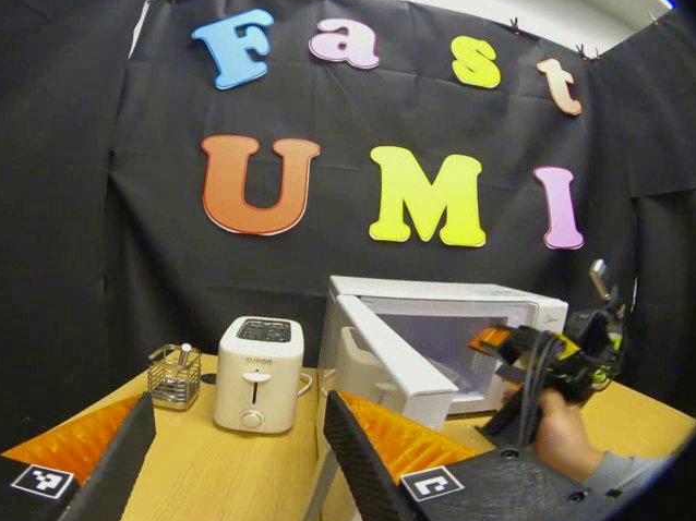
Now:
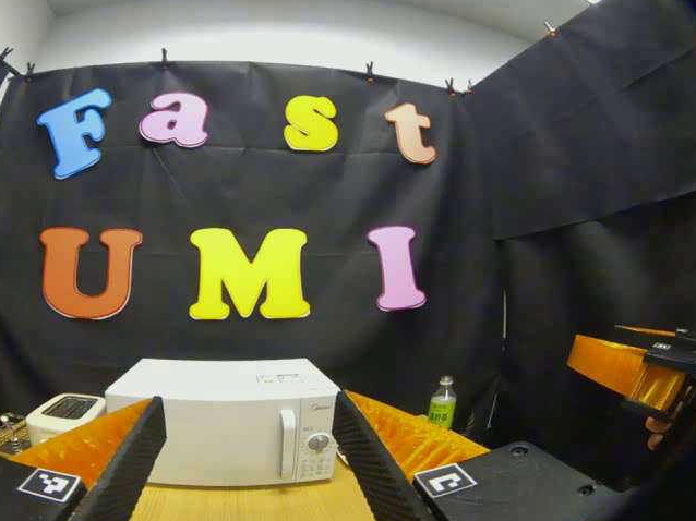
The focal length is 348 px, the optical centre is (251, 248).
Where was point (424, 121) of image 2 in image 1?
[569, 77]
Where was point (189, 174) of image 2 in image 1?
[364, 93]
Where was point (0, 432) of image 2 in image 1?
[154, 369]
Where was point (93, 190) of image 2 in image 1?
[261, 101]
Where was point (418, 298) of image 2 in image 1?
[577, 239]
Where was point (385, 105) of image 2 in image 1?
[534, 57]
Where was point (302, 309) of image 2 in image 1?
[479, 237]
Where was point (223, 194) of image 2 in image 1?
[401, 114]
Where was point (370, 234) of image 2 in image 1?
[536, 172]
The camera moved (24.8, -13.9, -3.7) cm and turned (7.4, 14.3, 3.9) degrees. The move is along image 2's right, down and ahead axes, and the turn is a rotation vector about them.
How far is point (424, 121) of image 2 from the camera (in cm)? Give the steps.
Same point in image 1: (569, 77)
Lens distortion: too large to triangulate
Estimated depth ~ 108.6 cm
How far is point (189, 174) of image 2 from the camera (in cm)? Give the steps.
Same point in image 1: (364, 93)
Lens distortion: too large to triangulate
Estimated depth ~ 99.2 cm
